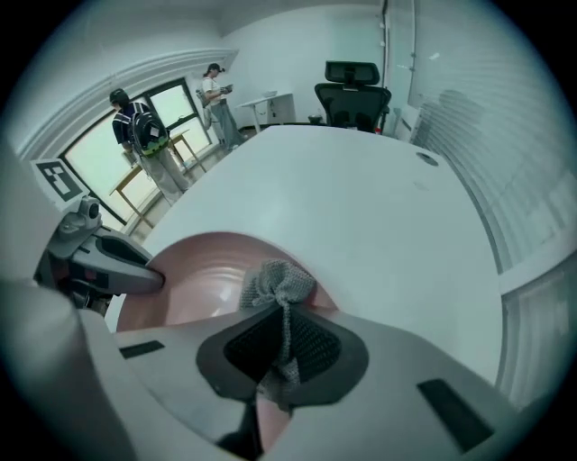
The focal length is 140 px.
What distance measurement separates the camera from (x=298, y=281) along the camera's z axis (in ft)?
0.357

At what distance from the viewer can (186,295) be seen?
131 mm

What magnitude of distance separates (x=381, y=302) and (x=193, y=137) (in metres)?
3.678

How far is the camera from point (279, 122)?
262.8 centimetres

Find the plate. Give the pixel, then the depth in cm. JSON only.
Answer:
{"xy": [198, 278], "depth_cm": 14.0}

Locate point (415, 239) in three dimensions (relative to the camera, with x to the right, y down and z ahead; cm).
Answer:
(15.9, 0.5, 13.5)

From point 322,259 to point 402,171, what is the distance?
0.251 m

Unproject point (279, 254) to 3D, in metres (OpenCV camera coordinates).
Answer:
(-0.007, 0.018, 0.126)

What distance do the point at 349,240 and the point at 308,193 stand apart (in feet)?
0.309

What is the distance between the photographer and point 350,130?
34.3cm

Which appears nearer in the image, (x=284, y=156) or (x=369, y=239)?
(x=369, y=239)

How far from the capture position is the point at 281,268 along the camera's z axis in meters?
0.113

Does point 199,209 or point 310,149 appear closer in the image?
point 199,209

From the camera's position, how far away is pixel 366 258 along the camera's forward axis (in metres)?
0.134

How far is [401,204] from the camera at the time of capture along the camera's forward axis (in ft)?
0.544

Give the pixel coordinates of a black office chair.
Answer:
(352, 89)

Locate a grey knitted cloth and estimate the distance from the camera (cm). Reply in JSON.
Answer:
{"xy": [275, 284], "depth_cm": 11.2}

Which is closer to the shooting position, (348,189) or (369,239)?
(369,239)

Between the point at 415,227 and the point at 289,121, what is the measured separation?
3470 millimetres

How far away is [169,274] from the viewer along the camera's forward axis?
0.431 ft
